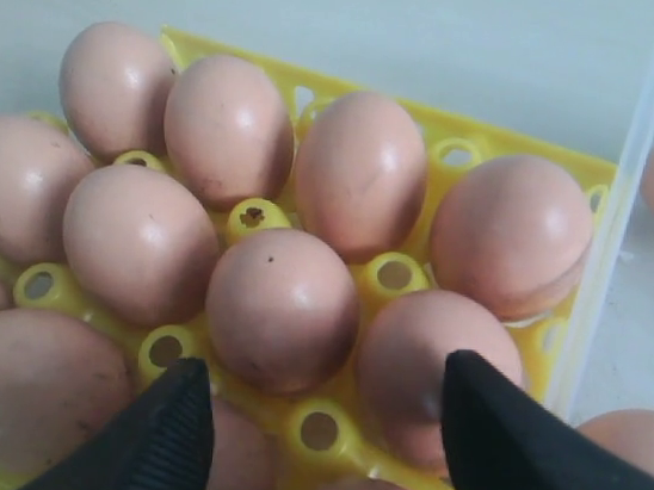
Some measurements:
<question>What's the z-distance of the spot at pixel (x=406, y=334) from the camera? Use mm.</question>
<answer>Roughly 132 mm.</answer>
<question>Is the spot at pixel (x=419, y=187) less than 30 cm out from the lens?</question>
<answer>yes</answer>
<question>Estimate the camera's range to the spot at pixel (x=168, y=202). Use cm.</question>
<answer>About 16.0 cm.</answer>
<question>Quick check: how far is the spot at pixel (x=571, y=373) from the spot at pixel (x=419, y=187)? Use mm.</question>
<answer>Straight line: 86 mm.</answer>
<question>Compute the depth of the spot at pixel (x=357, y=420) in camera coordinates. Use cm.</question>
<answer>14.4 cm, roughly.</answer>
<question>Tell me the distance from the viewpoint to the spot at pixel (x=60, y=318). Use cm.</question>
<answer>15.4 cm from the camera.</answer>
